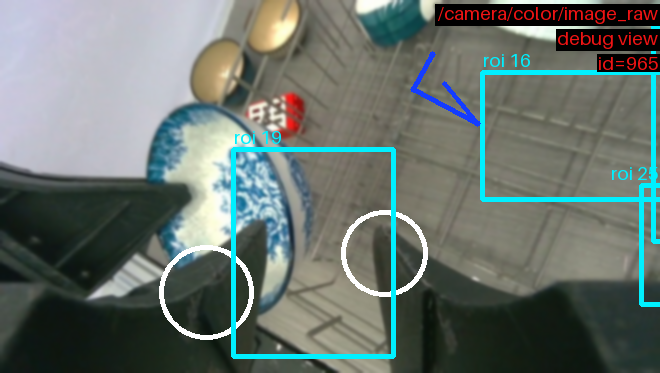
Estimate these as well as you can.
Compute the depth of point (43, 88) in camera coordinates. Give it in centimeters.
Around 53.6 cm.
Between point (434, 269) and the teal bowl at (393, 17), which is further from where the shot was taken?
The teal bowl at (393, 17).
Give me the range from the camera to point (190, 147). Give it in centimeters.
Around 20.6 cm.
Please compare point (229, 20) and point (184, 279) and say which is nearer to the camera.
Point (184, 279).
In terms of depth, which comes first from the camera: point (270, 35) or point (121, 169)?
Point (270, 35).
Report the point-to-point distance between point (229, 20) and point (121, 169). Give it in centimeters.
Around 38.0 cm.
